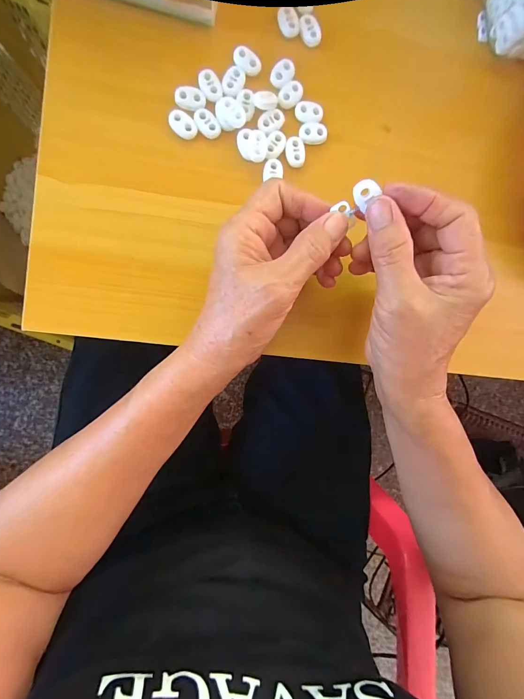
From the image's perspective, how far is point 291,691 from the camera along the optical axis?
0.645ft

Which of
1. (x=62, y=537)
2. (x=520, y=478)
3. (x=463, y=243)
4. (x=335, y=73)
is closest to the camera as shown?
(x=463, y=243)

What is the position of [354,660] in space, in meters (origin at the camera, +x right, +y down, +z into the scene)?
(0.062, 0.212, 0.227)

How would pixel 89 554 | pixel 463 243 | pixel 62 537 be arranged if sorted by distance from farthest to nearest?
pixel 89 554
pixel 62 537
pixel 463 243

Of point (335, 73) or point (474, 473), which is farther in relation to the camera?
point (335, 73)

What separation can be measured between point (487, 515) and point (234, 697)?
207 millimetres

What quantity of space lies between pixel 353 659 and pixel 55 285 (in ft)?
1.093

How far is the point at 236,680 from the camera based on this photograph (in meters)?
0.192

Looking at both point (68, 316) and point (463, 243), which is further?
point (68, 316)

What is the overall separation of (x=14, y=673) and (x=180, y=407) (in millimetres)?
168

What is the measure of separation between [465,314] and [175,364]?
0.181 meters

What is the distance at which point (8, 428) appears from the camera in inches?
28.22

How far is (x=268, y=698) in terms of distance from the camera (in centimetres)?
19.0

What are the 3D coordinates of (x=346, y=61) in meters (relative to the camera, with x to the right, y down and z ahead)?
(0.070, -0.240, 0.272)

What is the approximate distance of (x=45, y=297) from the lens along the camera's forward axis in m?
0.236

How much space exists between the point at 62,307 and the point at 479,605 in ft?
1.291

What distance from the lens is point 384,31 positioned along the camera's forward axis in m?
0.275

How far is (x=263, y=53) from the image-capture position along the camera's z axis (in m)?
0.252

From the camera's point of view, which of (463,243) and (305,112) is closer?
(463,243)

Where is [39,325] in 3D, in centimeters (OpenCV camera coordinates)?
(-16.1, -1.8, 23.8)

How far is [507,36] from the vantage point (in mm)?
259

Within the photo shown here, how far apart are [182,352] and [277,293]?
3.04 inches

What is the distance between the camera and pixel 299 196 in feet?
0.668
